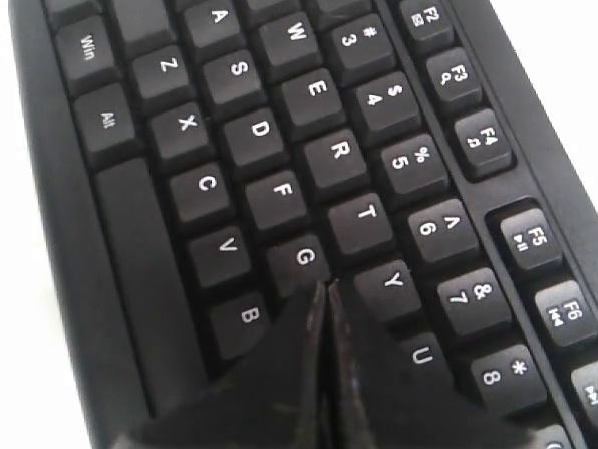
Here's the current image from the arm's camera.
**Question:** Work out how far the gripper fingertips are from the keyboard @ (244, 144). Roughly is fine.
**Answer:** Approximately 6 centimeters

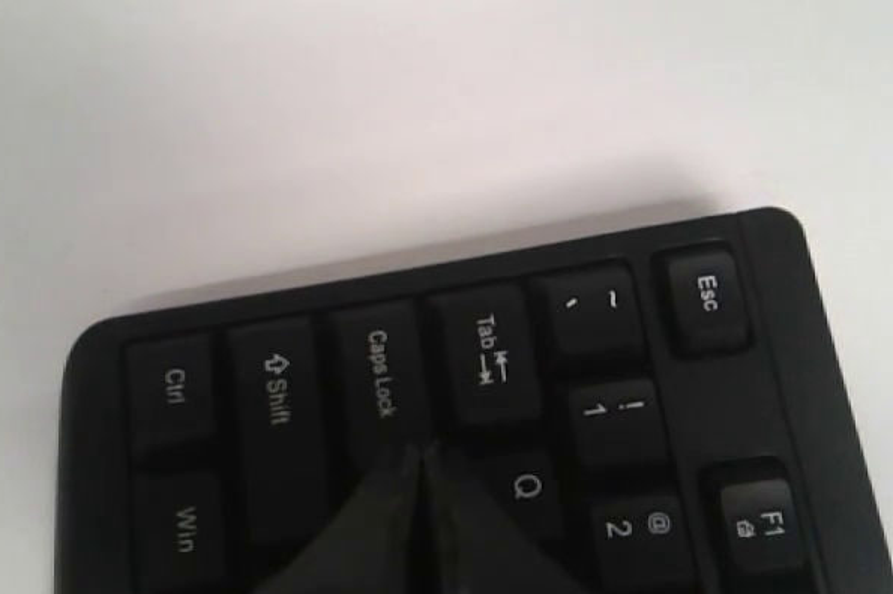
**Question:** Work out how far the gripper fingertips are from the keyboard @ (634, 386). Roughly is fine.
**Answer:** Approximately 4 centimeters

